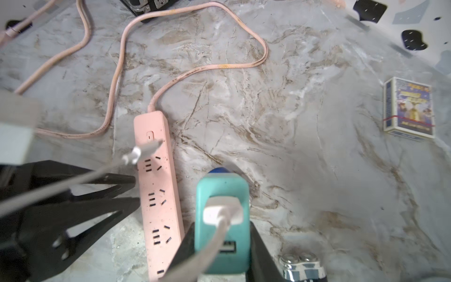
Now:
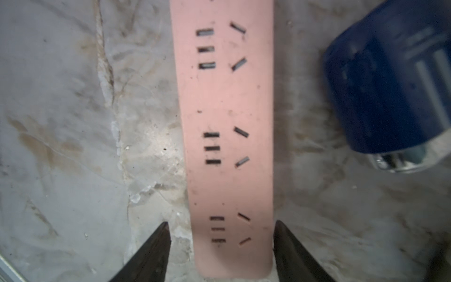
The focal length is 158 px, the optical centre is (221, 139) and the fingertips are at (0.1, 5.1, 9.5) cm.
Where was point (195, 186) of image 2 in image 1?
[150, 256]
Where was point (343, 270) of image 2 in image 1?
out of view
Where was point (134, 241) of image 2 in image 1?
out of view
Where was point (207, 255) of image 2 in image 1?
out of view
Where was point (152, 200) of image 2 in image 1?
[130, 277]
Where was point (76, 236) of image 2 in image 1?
out of view
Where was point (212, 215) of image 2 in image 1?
[158, 270]
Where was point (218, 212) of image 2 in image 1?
[160, 268]
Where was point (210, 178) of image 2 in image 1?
[156, 251]
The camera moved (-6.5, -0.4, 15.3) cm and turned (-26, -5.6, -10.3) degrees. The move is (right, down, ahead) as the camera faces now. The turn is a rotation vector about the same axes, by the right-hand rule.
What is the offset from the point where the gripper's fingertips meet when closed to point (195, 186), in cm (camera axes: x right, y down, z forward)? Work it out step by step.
In image 1: (150, 256)
Lens distortion: small, but non-square pixels can throw off triangulation
Depth by eye ≈ 7.8 cm
Right of the camera = (x − centre x) × depth ÷ focal length = (195 − 221) × 7.8 ÷ 158 = -1.3 cm
Down from the camera = (y − centre y) × depth ÷ focal length = (186 − 139) × 7.8 ÷ 158 = 2.3 cm
Offset = (right, down, depth) − fingertips = (-1.3, 2.3, 7.8) − (0.1, 5.1, 9.5) = (-1.4, -2.8, -1.7) cm
Between the fingers? no
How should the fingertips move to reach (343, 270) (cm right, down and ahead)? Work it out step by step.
In image 1: out of view, so can't triangulate
Depth by eye ≈ 11.3 cm
Right of the camera ≈ 8.7 cm
Down from the camera ≈ 8.7 cm
Offset = (right, down, depth) − fingertips = (8.7, 8.7, 11.3) − (0.1, 5.1, 9.5) = (8.6, 3.6, 1.8) cm
Between the fingers? no
